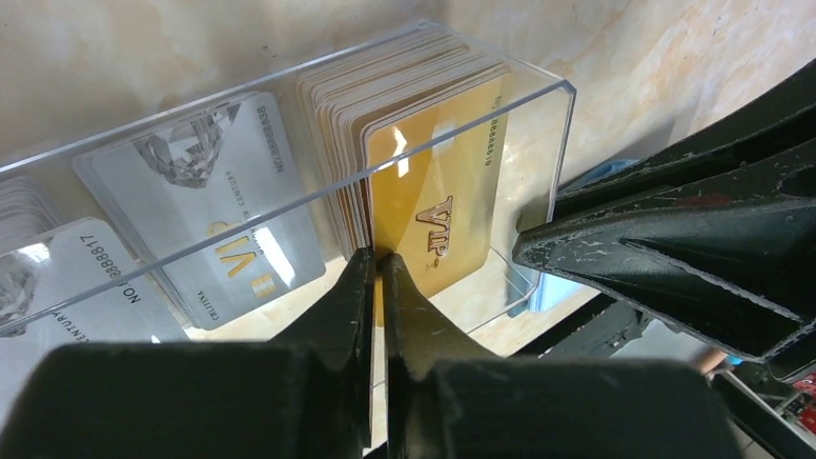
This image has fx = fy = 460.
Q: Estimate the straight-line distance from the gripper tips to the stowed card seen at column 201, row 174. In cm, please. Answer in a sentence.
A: The stowed card seen at column 201, row 174 is 6.3 centimetres away.
